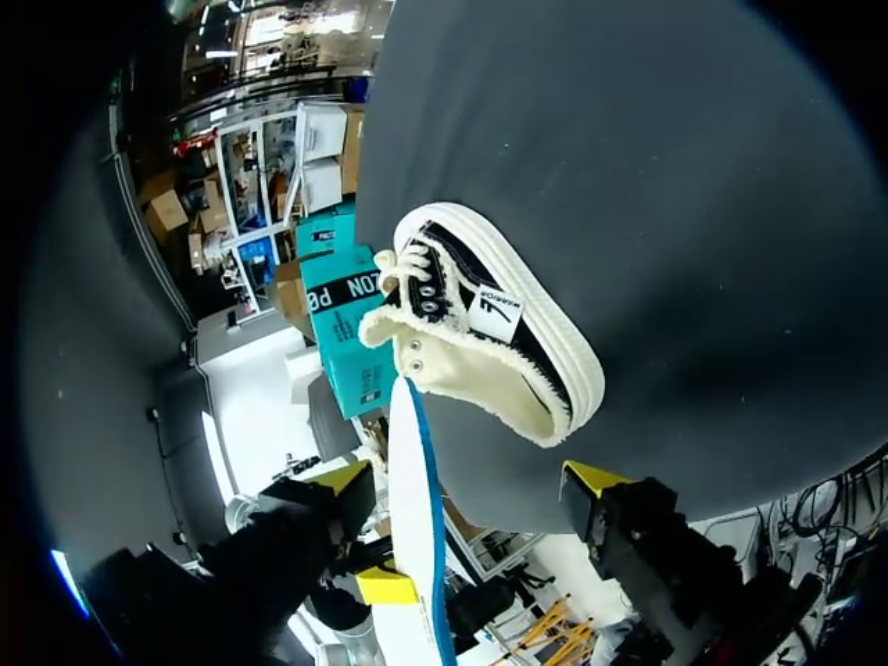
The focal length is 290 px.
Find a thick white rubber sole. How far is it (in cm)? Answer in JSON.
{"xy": [577, 366], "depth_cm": 18.3}
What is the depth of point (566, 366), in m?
0.181
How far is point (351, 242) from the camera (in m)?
1.632
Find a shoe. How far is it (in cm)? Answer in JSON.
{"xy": [479, 333], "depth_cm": 19.2}
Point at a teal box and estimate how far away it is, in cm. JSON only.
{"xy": [340, 280], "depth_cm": 47.8}
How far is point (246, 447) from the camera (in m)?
2.597
